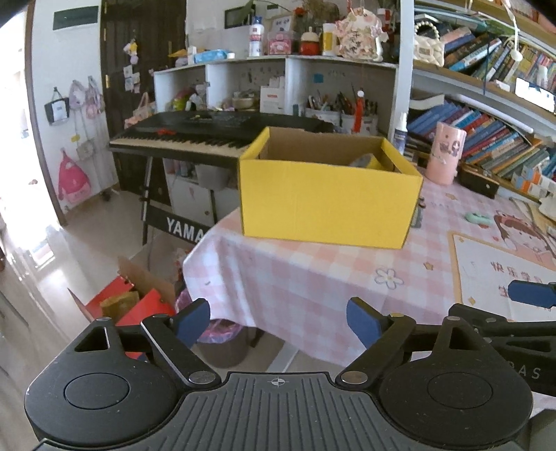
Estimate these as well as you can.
Question: Which of these two is further from the camera: the surface at [154, 189], the surface at [341, 333]?
Answer: The surface at [154, 189].

Question: Which of these two is further from the camera: the surface at [92, 373], the surface at [235, 273]?
Answer: The surface at [235, 273].

Question: Which of these two is further from the camera: the surface at [263, 284], the surface at [481, 123]?
Answer: The surface at [481, 123].

Question: Quick check: how far is the surface at [341, 333] from the surface at [92, 373]? (in m)
Answer: About 0.351 meters.

Question: So is the surface at [156, 166] further from the camera than 4 meters, would you say?
Answer: No.

Question: Estimate the real-world distance between the surface at [263, 284] and the surface at [154, 189]. (in m)
Answer: About 1.839 meters.

